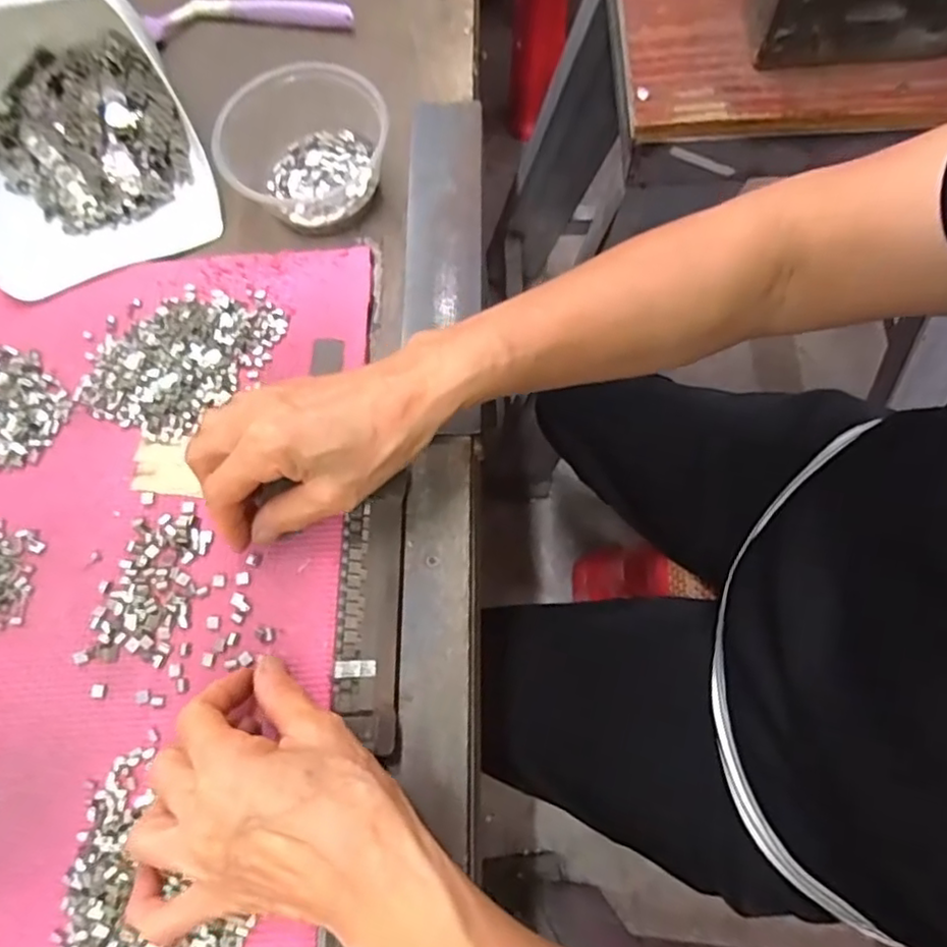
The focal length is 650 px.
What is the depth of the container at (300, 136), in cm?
42.3
